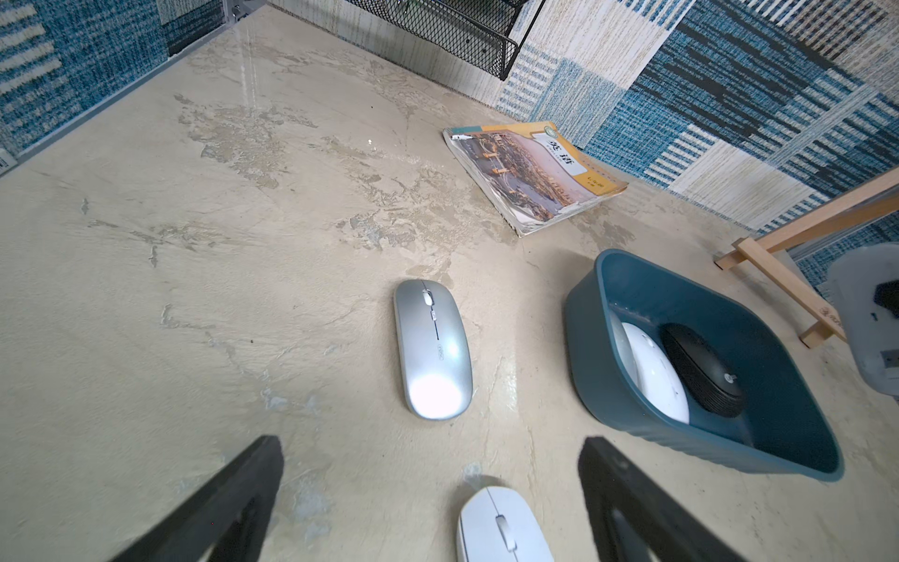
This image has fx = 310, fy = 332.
Operator: What two moves in the plane at right angles to the fingers would put the TCP in line with the white mouse at (497, 531) (cm)? Answer in JSON. Use signs: + is right and up.
Robot: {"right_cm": 3.7, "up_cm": -12.5}
Operator: hand lined up w/ the silver mouse at (435, 359) to within 4 centimetres? Answer in JSON.
Robot: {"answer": false}
Operator: The dark teal storage box at (778, 438), left or right of the fingertips, and how much (cm)? Answer in JSON. Positive means right.
Robot: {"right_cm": 34.5}
Operator: Camera view: the black mouse at (710, 381) left or right of the gripper? Answer in JSON.
Robot: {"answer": "right"}
Operator: How far forward is the black mouse at (710, 381), measured from the fingertips along where the gripper points (cm)? Answer in JSON.
Robot: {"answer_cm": 17.5}
